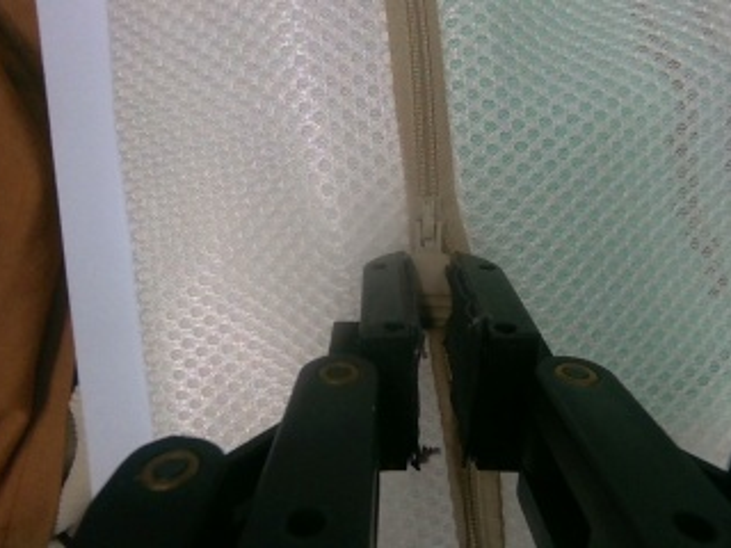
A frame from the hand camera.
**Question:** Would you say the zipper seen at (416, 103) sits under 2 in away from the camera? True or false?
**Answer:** false

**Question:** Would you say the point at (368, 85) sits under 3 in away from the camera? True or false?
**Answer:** false

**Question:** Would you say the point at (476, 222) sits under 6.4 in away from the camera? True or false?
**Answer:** true

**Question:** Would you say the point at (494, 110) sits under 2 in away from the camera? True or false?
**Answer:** false

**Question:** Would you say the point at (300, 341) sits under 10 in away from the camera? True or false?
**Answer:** true

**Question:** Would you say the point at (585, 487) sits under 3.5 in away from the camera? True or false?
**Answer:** true

